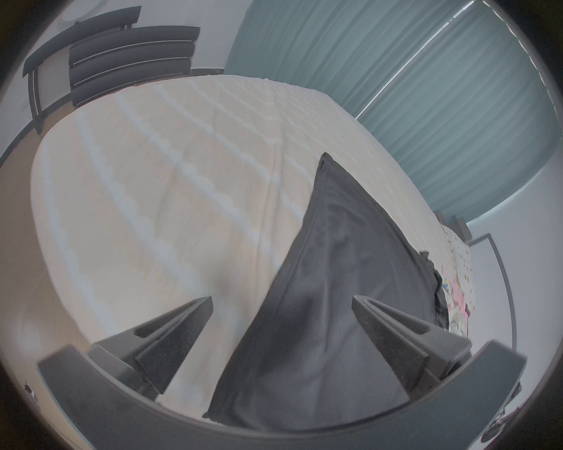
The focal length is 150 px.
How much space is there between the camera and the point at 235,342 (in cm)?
10.2

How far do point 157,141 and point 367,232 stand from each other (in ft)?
1.11

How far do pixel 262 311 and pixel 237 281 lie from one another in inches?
1.31

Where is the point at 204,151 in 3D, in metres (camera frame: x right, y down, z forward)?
(-0.097, -0.094, 0.172)

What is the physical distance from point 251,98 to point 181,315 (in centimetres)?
42.2

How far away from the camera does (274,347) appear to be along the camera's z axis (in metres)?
0.10

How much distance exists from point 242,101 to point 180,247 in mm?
333

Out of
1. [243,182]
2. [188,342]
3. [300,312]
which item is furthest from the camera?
[243,182]

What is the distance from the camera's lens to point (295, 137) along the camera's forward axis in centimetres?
29.0

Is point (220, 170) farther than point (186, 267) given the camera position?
Yes

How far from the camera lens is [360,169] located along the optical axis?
0.38 meters

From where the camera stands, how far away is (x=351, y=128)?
62.1cm

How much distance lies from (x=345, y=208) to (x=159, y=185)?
0.830ft

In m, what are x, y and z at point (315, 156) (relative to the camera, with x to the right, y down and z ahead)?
(0.070, -0.136, 0.287)

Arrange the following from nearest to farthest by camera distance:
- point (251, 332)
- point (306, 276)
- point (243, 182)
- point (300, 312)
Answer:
point (251, 332)
point (300, 312)
point (306, 276)
point (243, 182)

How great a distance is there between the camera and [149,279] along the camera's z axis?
92 mm

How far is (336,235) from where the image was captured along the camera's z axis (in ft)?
0.65

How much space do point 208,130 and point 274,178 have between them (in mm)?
126

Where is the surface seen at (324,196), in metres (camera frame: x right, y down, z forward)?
(0.068, -0.043, 0.228)

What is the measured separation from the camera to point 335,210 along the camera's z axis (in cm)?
22.1

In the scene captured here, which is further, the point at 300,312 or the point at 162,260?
the point at 300,312

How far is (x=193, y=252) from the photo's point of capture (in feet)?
0.39

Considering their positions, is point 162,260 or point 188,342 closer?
point 188,342
